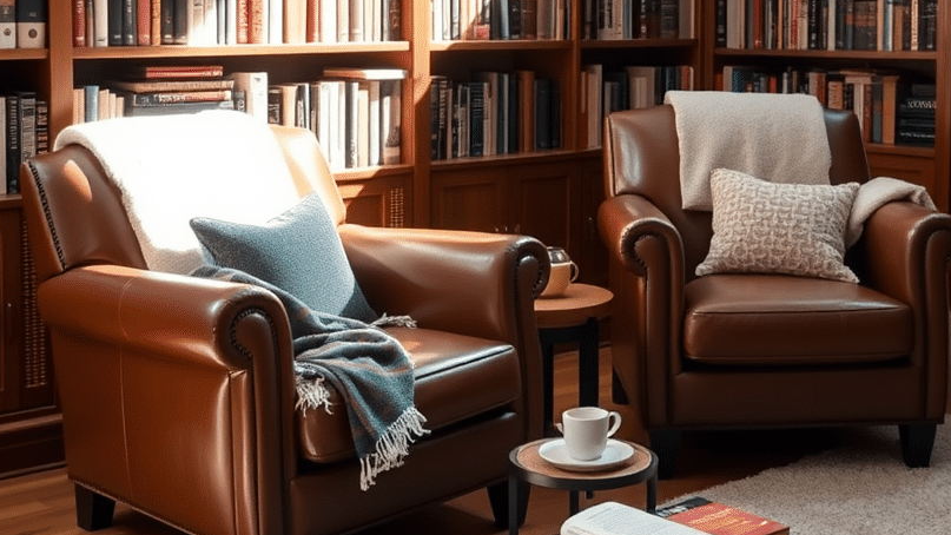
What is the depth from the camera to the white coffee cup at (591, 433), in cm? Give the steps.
Opposite edges: (560, 422), (621, 422)
Actual size across the view ≈ 10.5 cm
Apparent size = 621 - 560 = 61 px
Focal length ≈ 1480 px
Distance from the camera = focal length × actual size / apparent size = 1480 × 10.5 / 61 = 254.8 cm
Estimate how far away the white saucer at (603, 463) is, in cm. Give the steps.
Opposite edges: (539, 454), (632, 455)
Actual size across the view ≈ 16.3 cm
Apparent size = √((632 - 539)² + (455 - 454)²) = 93 px
Distance from the camera = focal length × actual size / apparent size = 1480 × 16.3 / 93 = 259.4 cm
